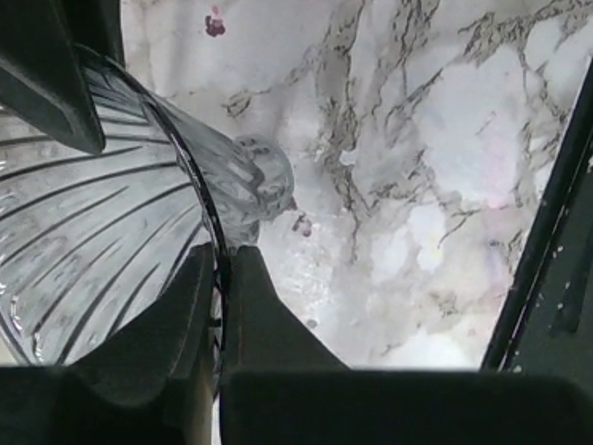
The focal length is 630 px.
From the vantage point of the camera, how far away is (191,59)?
257 mm

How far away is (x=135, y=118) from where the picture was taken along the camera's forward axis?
174 mm

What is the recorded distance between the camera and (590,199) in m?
0.229

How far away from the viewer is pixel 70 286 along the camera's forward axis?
0.195 m

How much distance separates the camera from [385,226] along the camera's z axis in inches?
10.00

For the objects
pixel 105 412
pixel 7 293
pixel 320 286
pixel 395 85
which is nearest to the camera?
pixel 105 412

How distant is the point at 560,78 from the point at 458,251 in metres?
0.074

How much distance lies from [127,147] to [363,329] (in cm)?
13.6

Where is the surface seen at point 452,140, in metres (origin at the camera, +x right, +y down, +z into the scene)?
(0.058, -0.031, 0.237)

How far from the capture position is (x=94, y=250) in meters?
0.195

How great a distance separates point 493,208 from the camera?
24.0cm

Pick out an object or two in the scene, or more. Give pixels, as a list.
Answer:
- tipped glass dripper (78, 239)

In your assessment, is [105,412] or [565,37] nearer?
[105,412]

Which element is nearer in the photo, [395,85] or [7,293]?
[7,293]

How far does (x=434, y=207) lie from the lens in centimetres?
24.6

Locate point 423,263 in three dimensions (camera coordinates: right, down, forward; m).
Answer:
(0.050, 0.016, 0.254)

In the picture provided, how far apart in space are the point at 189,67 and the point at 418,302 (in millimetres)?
136
